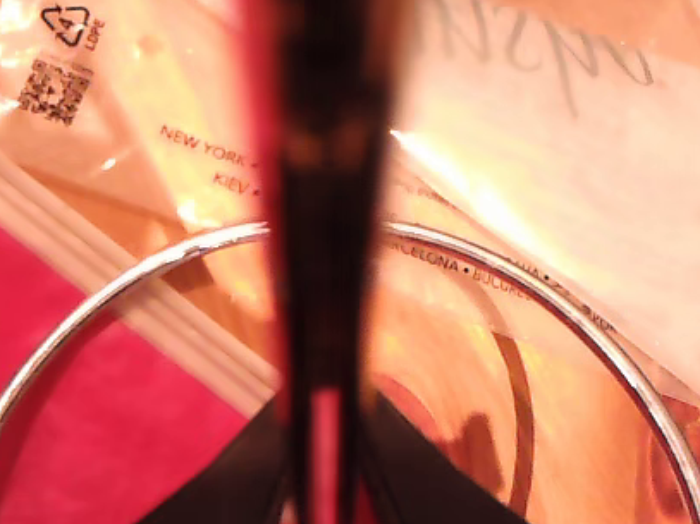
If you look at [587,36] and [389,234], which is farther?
[587,36]

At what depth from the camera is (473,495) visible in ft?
0.30

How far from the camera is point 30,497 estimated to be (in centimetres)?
15.4

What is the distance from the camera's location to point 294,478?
0.328ft

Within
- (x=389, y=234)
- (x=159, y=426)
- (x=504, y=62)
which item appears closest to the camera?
(x=159, y=426)

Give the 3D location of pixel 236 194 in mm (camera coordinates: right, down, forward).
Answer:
(-26, -16, 179)

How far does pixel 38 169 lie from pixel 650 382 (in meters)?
0.16

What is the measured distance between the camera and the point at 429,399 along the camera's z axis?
188 mm

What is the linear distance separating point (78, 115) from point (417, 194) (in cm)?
8.3

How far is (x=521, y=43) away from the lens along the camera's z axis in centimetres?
21.5

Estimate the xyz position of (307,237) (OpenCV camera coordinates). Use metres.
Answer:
(-0.010, -0.006, 0.177)

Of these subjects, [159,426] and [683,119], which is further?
[683,119]

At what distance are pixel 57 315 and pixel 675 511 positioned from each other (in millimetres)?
160

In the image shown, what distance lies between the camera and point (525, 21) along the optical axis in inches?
8.52

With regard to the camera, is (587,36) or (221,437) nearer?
(221,437)

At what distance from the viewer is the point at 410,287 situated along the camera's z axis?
0.19 metres

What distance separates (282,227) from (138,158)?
36 millimetres

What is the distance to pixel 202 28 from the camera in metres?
0.18

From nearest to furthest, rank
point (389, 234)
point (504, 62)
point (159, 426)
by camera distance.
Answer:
point (159, 426)
point (389, 234)
point (504, 62)

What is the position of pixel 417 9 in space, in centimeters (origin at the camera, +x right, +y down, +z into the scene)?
(1.8, -6.7, 20.5)

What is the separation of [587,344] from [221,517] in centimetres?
14.1

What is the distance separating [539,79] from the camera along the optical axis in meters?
0.21
